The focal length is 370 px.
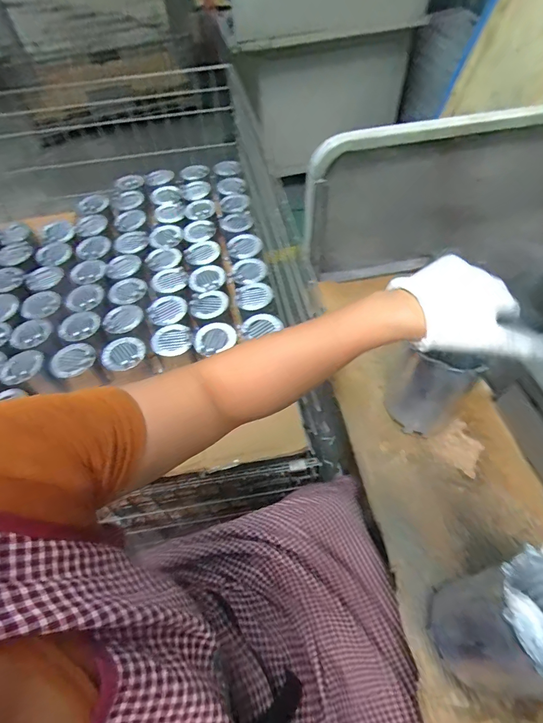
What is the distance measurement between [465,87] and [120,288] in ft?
5.137

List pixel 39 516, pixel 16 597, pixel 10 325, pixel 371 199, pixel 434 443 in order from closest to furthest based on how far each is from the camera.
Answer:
pixel 16 597
pixel 39 516
pixel 434 443
pixel 371 199
pixel 10 325

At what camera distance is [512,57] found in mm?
1313

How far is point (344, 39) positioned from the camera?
1.574 meters

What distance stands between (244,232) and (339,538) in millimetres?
778

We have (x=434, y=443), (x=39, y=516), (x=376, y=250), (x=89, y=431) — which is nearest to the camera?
(x=39, y=516)

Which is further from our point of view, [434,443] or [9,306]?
[9,306]

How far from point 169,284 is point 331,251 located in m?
0.448

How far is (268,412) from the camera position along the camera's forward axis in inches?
15.08

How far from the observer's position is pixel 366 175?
1.777 ft

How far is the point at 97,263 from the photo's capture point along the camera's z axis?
0.986 metres

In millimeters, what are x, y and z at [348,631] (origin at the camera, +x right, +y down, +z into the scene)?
(102, 359, 497)

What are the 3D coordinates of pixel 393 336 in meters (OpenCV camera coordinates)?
(0.108, -0.022, 0.331)

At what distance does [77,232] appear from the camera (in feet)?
3.459

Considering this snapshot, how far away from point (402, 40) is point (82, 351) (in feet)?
6.116

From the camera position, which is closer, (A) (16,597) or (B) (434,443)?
(A) (16,597)

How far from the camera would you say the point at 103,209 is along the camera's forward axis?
112.2cm

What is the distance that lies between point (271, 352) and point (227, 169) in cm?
109.0

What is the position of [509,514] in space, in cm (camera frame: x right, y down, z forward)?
(26.9, 17.3, 42.4)

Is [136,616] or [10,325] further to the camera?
[10,325]

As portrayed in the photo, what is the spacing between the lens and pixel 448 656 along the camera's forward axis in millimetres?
337

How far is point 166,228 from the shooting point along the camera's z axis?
3.410 ft

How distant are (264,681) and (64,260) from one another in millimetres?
1034
